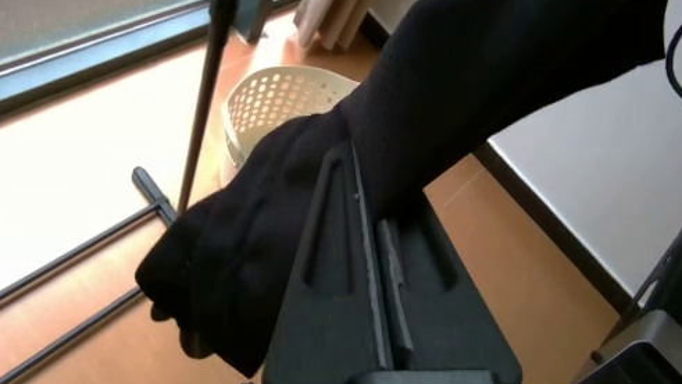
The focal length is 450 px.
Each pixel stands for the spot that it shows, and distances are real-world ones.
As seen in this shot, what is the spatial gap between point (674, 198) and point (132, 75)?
5.425 ft

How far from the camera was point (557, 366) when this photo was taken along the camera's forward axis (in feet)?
4.733

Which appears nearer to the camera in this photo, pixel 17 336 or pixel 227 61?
pixel 17 336

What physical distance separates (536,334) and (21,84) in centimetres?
165.7

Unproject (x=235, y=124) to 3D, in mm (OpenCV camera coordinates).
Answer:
(-292, -187, 1237)

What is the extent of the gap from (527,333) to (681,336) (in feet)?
3.479

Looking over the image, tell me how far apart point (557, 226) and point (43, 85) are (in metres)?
1.683

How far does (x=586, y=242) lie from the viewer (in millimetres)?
1637

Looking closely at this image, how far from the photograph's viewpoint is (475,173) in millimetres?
1679

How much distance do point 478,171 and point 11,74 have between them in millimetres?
1490

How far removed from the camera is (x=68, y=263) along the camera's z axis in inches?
40.80

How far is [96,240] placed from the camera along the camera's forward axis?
1.069 m

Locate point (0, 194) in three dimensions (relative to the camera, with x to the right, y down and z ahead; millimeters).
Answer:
(-811, 5, 1045)

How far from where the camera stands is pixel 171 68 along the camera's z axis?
4.524ft

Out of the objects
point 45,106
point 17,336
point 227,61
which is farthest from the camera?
point 227,61

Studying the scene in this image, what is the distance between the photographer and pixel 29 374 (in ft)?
3.046

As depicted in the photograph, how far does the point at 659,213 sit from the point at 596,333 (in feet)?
1.502

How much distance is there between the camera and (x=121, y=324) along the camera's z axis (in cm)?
103.4

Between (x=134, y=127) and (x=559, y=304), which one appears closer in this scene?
(x=134, y=127)

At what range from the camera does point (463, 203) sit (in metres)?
1.590

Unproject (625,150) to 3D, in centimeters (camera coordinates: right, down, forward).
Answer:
(86.3, -12.5, 137.5)

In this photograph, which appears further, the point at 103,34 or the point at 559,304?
the point at 559,304

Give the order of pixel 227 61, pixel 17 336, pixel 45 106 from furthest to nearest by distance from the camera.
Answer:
pixel 227 61, pixel 45 106, pixel 17 336
